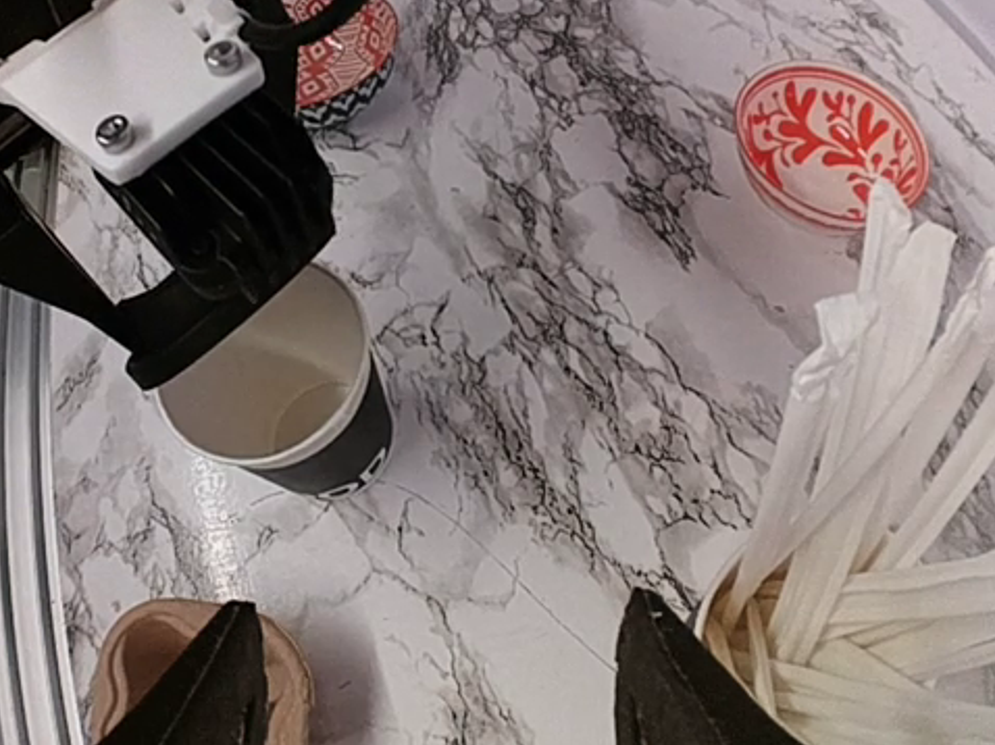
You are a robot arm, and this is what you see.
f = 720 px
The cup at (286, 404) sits 0.258 m from the gripper's fingertips.
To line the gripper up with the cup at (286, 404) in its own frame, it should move 0.071 m to the left and 0.118 m down.
